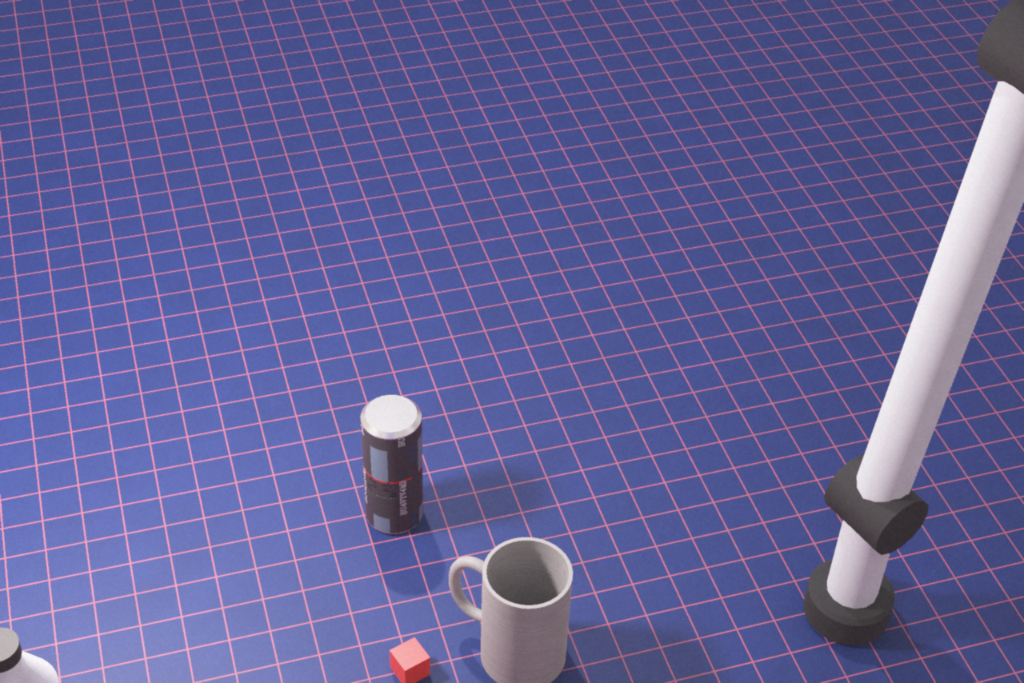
From where this photo was taken, how far away is pixel (x=403, y=441)? Measured from the camera, pixel (x=403, y=441) is 4.5ft away.
The mug at (x=516, y=628) — depth? Judging by eye, the mug at (x=516, y=628) is 4.2ft from the camera.
what depth is the can at (x=392, y=463) at The range from the camera to the can at (x=392, y=463) is 4.5ft.
Based on this photo, what's the distance between the block at (x=410, y=661) and pixel (x=111, y=329)? Measured point to point, the block at (x=410, y=661) and pixel (x=111, y=329) are 1.8ft apart.
how far apart the mug at (x=516, y=628) and the can at (x=392, y=463) As the crow flies, the mug at (x=516, y=628) to the can at (x=392, y=463) is 0.6ft.
What is the true 3D distance from pixel (x=909, y=522) to pixel (x=496, y=600)? Pixel (x=909, y=522) and pixel (x=496, y=600) sit about 1.1ft from each other.
